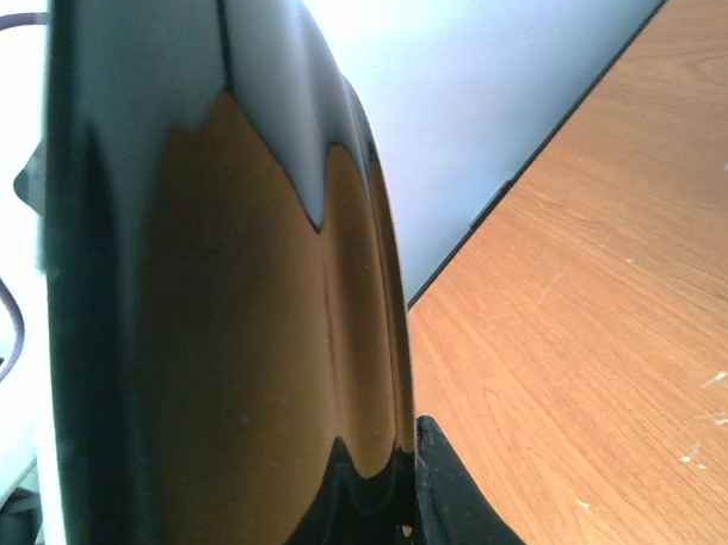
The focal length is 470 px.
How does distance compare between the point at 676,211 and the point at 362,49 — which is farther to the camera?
the point at 362,49

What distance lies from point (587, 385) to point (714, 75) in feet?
1.06

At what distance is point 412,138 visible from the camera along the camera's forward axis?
0.64 meters

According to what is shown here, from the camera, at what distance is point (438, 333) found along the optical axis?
596mm

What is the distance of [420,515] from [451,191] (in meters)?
0.66

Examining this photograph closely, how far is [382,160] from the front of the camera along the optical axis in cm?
64.3

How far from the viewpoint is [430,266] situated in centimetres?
74.1

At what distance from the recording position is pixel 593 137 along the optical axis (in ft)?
1.75

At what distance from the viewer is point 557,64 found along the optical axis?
62.9 cm

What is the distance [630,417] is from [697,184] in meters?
0.21

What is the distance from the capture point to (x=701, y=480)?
0.31m

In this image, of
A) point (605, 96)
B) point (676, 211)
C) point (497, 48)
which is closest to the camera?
point (676, 211)

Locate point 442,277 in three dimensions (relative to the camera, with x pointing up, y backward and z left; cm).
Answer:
(-0.7, -64.5, -10.7)

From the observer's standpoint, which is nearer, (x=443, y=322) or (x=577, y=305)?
(x=577, y=305)

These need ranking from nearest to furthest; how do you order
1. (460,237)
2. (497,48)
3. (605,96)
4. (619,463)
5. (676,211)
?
1. (619,463)
2. (676,211)
3. (605,96)
4. (497,48)
5. (460,237)

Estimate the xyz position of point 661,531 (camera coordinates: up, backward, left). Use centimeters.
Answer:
(-17.5, -31.3, -20.1)

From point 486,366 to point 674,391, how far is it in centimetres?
18.9

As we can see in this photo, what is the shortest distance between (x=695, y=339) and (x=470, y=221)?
1.304 ft

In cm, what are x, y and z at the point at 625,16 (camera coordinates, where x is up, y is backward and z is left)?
(34.2, -61.8, -34.9)

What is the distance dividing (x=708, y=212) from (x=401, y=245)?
0.40 m

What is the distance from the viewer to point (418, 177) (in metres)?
0.67

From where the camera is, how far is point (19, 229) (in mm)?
563
